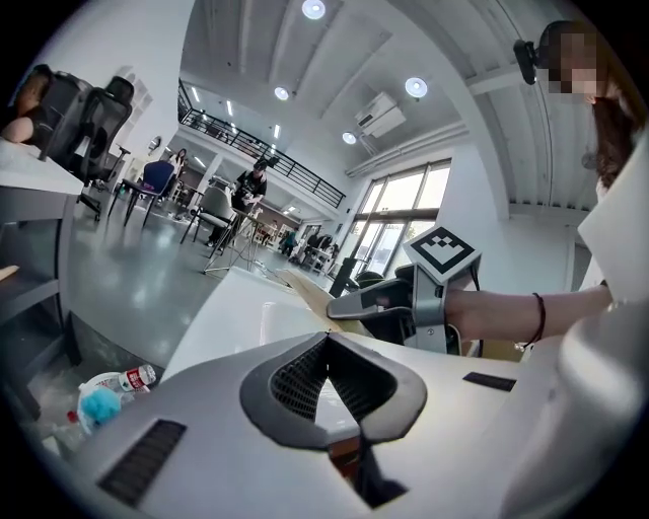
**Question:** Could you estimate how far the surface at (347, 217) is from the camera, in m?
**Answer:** ~5.648 metres.

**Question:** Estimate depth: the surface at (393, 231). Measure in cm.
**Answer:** ~387.7 centimetres.

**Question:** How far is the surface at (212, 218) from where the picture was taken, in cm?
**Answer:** ~154.2 centimetres.

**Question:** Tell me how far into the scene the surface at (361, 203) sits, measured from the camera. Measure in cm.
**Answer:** ~569.0 centimetres.

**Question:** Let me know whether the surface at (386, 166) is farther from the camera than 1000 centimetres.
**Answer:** No.

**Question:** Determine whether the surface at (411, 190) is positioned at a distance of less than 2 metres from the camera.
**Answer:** No.

